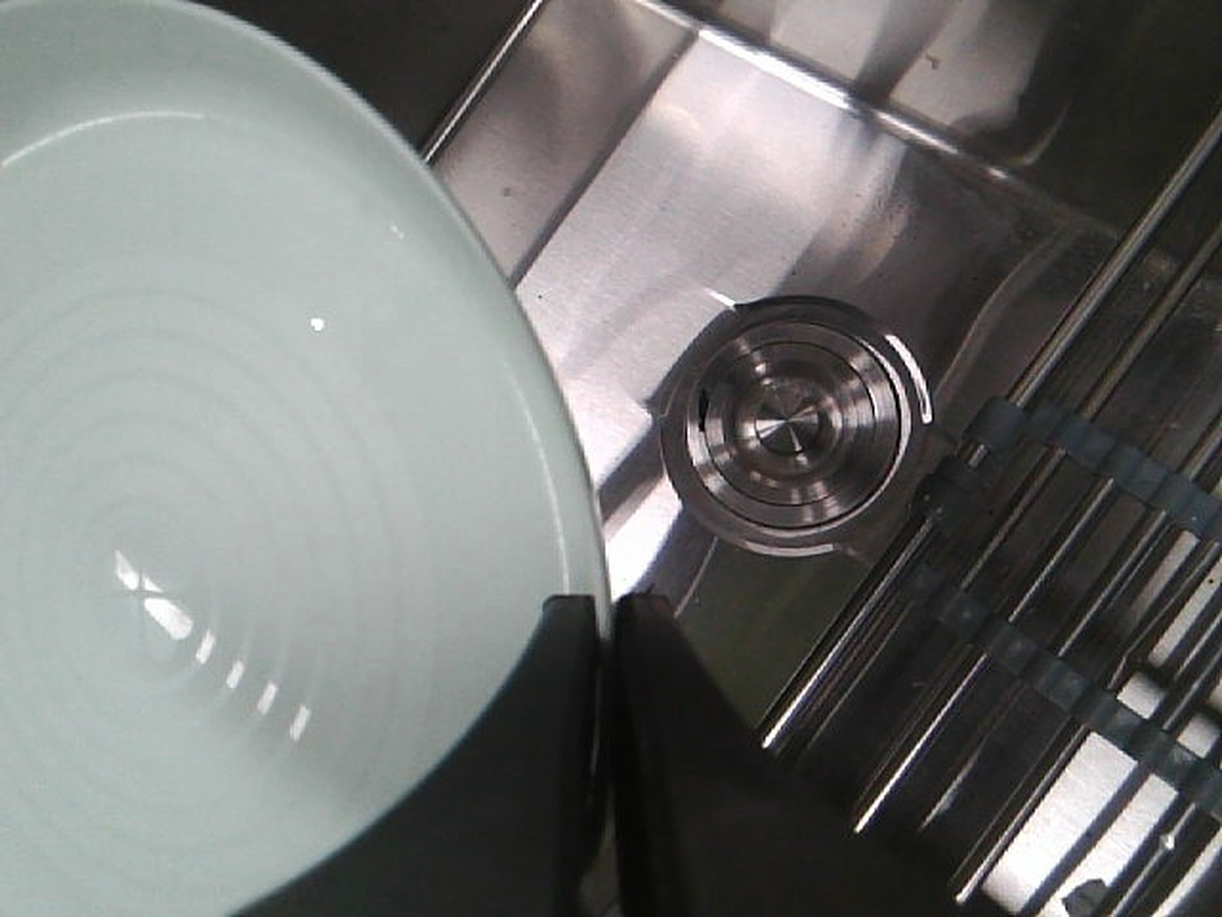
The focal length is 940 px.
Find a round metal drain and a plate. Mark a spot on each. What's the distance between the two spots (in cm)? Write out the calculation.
Round metal drain: pixel (787, 428), depth ≈ 48.7 cm
Plate: pixel (298, 505), depth ≈ 14.6 cm
Gap in the image plane ≈ 13.9 cm
Depth gap = 48.7 − 14.6 = 34.1 cm
Distance = √(gap in the image plane² + depth gap²) = √(13.9² + 34.1²) = 36.8 cm
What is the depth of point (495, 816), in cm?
6.9
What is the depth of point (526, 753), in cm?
7.9
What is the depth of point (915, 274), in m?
0.48
